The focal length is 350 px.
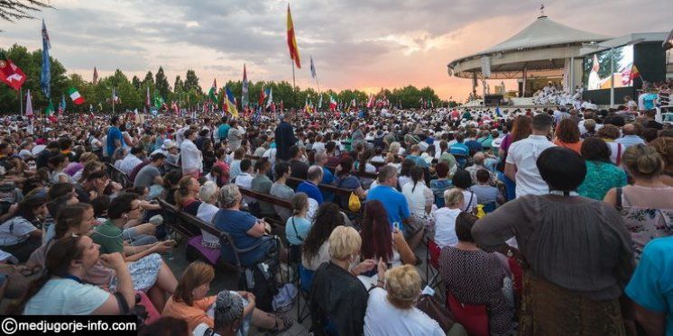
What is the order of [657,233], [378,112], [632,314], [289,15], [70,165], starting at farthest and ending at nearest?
[378,112] > [289,15] > [70,165] > [657,233] > [632,314]

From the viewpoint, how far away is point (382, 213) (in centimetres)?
362

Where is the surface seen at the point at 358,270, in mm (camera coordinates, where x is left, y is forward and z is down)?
(-205, 3262, 953)

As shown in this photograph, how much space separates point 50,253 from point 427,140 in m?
11.6

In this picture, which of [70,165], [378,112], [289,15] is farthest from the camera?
[378,112]

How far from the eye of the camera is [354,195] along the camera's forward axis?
586 cm

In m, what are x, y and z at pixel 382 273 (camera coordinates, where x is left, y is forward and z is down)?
(-0.42, 3.23, 0.97)

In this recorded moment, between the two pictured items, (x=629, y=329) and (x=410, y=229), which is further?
(x=410, y=229)

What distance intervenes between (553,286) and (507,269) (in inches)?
66.9

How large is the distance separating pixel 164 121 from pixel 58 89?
3885 centimetres

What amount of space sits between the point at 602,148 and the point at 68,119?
176 feet

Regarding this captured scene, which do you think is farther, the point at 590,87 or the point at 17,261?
the point at 590,87

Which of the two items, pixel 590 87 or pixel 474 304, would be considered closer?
pixel 474 304

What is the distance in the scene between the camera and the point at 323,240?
374cm

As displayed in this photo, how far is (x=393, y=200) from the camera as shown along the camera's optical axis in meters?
4.92

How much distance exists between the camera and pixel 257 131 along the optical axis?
15648 millimetres

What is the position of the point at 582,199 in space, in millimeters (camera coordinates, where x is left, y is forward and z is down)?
(-1437, 2057, 185)

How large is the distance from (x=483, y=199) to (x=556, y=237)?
161 inches

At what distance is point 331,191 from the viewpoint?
264 inches

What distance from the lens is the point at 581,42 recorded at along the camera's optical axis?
43.3 metres

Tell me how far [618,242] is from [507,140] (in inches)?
152

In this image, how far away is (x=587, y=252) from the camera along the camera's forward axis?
199 cm

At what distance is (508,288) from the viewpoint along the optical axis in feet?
11.6
